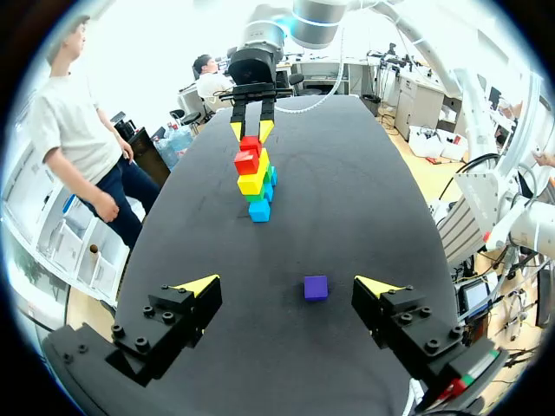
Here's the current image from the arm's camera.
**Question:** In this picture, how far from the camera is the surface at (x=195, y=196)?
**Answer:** Looks like 16.2in.

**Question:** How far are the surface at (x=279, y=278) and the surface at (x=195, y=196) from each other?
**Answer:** The distance is about 11.5in.

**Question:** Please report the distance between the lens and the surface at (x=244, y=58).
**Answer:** 7.7in, roughly.

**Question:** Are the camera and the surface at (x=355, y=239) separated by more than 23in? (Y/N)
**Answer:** N.

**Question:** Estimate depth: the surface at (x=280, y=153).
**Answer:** Roughly 18.2in.

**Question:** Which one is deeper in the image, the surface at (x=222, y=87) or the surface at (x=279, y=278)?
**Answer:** the surface at (x=222, y=87)

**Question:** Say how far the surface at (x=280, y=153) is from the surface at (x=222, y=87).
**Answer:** roughly 70.8in

